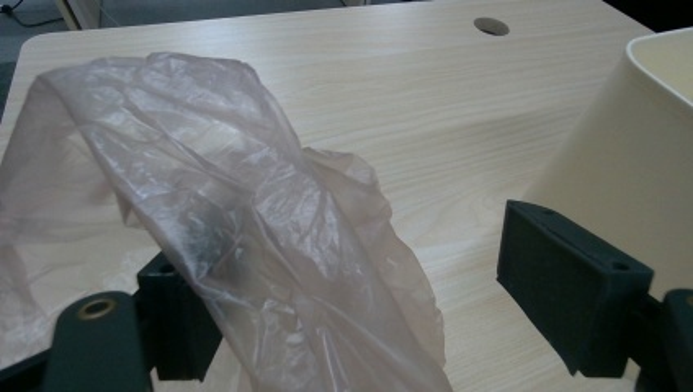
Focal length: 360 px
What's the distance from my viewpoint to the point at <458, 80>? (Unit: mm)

397

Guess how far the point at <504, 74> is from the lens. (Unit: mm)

414

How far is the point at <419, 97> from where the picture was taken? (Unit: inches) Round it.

15

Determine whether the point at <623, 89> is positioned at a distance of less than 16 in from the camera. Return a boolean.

true

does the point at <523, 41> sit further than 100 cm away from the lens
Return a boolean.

false

